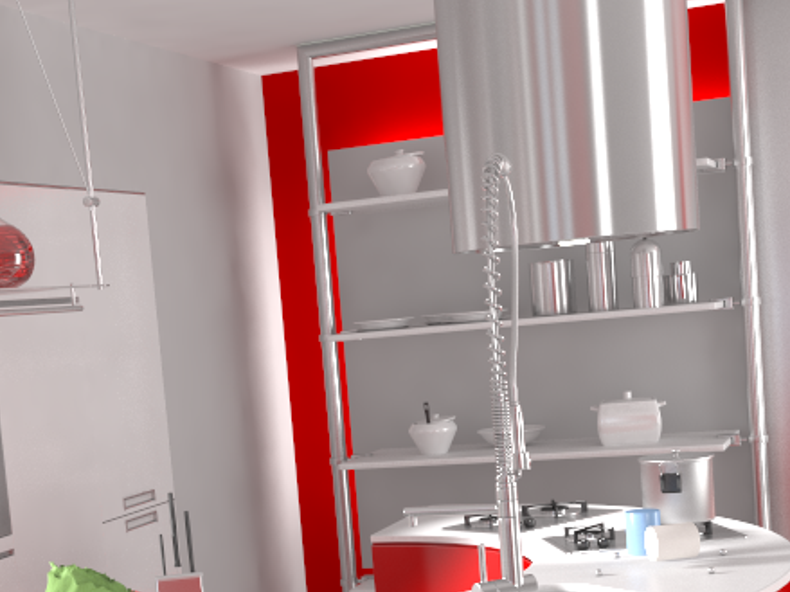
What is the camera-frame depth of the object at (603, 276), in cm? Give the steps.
Opposite edges: (599, 240), (603, 312)
Physical size across the line of sight ≈ 27.0 cm
Size in the image = sqrt((603 - 599)^2 + (312 - 240)^2) = 72 px
Focal length ≈ 1600 px
Depth = focal length * physical size / size in the image = 1600 * 27.0 / 72 = 600.0 cm
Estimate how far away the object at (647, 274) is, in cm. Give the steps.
Opposite edges: (645, 239), (648, 309)
Physical size across the line of sight ≈ 25.9 cm
Size in the image = sqrt((648 - 645)^2 + (309 - 239)^2) = 70 px
Depth = focal length * physical size / size in the image = 1600 * 25.9 / 70 = 592.0 cm
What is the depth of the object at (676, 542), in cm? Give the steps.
Opposite edges: (644, 544), (701, 539)
Physical size across the line of sight ≈ 13.0 cm
Size in the image = sqrt((701 - 644)^2 + (544 - 539)^2) = 57 px
Depth = focal length * physical size / size in the image = 1600 * 13.0 / 57 = 364.9 cm
